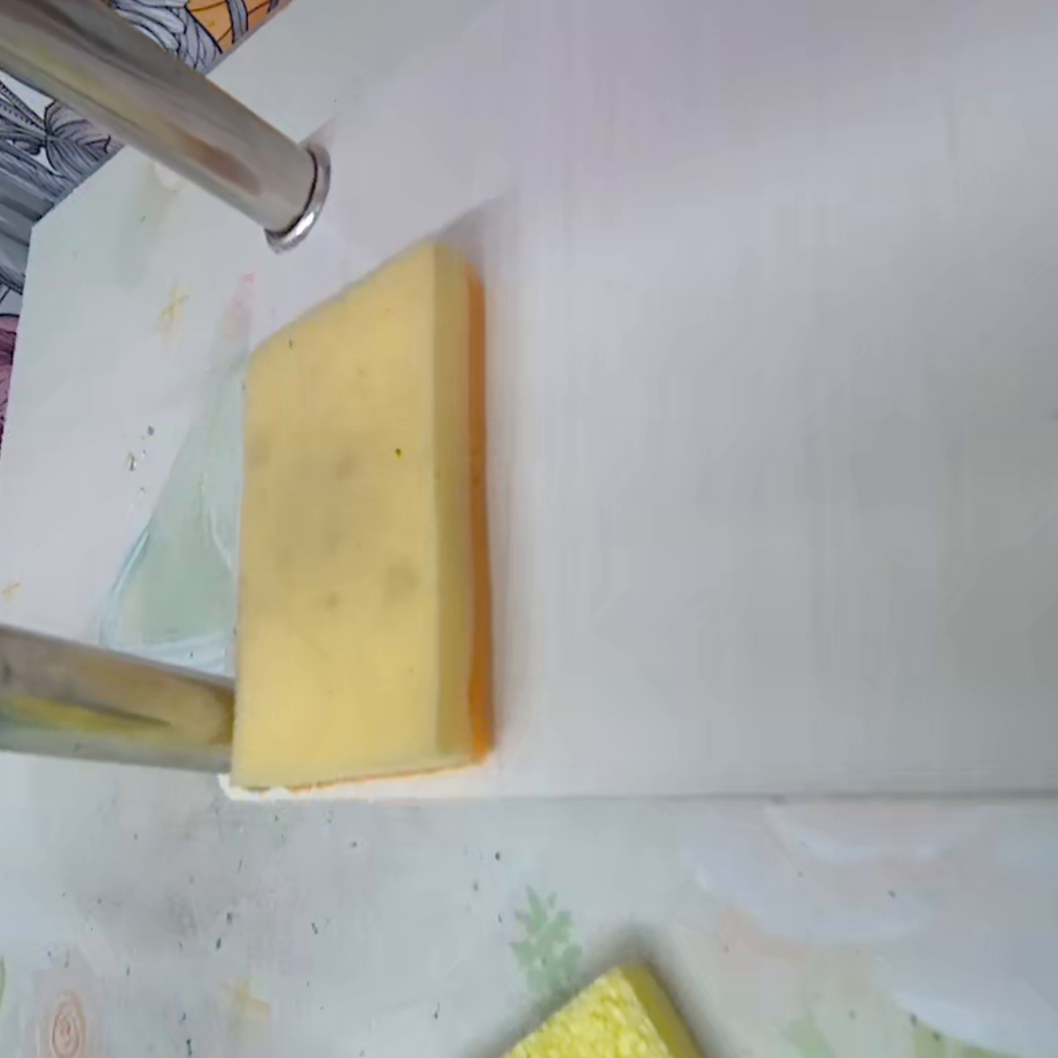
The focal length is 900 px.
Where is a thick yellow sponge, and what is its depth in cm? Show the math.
Pixel: (361, 641)
Edges: (359, 284), (359, 778)
Size in pixels = 778 - 284 = 494 px
True size ≈ 11.5 cm
Depth = focal length * true size / size in pixels = 900 * 11.5 / 494 = 21.0 cm
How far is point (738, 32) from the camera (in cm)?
18.5
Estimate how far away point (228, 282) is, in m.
0.430
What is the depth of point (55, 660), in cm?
20.8
